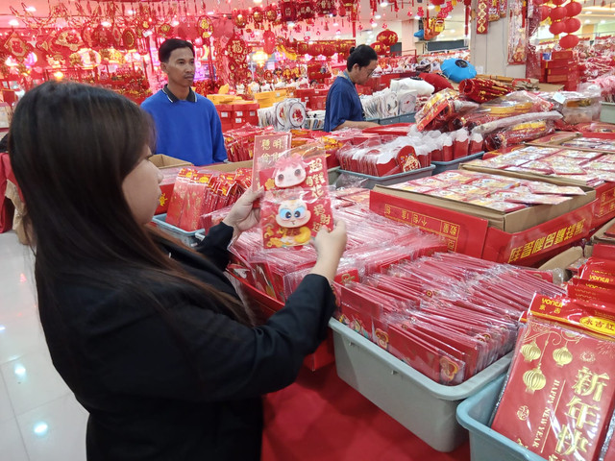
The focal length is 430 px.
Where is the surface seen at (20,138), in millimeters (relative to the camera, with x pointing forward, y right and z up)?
(730, -482, 154)

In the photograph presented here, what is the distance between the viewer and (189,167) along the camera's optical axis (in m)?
2.30

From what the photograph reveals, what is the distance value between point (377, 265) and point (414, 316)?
260 millimetres

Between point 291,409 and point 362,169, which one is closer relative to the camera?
point 291,409

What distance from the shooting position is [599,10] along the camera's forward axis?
1730 centimetres

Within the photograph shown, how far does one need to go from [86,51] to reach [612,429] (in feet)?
57.5

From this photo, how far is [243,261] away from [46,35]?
11.6 m

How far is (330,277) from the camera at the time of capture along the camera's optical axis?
3.21 ft

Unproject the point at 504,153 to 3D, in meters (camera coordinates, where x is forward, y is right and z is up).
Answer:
(2.33, 1.06, 0.41)

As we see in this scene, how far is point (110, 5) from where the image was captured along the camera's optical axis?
8227 mm

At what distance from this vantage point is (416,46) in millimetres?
20359

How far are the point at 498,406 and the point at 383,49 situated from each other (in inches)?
512

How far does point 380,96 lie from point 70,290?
538 cm

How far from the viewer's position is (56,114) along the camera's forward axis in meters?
0.72

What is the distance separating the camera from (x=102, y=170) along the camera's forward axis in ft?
2.41

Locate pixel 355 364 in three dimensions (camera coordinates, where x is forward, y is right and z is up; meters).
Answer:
(1.04, 0.11, -0.32)

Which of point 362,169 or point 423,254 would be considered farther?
point 362,169

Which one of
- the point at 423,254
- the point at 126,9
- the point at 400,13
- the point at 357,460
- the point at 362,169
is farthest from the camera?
the point at 400,13

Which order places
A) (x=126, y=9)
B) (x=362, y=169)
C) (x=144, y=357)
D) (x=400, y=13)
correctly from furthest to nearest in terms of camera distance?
(x=400, y=13) → (x=126, y=9) → (x=362, y=169) → (x=144, y=357)

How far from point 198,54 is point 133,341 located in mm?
16287

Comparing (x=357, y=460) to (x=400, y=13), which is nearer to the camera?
(x=357, y=460)

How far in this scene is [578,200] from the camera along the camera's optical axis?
1.56 metres

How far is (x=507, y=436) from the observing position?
2.56 ft
